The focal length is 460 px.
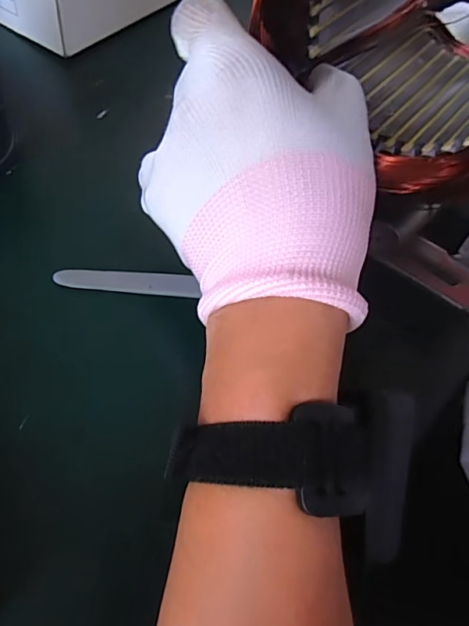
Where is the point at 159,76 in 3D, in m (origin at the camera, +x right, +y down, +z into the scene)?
(-0.070, -0.200, 0.392)

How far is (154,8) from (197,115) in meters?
0.32

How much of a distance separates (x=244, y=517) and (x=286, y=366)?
51 millimetres

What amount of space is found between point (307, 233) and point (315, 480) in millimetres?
85

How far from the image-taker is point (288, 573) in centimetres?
14.7

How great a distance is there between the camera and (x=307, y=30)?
0.24 metres

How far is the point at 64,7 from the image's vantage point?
1.131 feet

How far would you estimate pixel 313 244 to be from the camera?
175 mm

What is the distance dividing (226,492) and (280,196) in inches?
4.19

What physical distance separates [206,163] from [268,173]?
0.083 ft

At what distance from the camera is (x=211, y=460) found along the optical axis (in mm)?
160

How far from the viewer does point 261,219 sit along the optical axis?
0.582 ft

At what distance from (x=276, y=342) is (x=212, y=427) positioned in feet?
0.12

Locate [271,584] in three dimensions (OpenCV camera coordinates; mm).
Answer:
(9, 86, 146)

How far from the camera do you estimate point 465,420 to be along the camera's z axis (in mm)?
397

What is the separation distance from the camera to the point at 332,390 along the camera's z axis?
16.6 cm

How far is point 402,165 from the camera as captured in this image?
0.22 metres

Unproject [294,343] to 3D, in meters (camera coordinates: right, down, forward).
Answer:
(0.018, 0.011, 0.164)
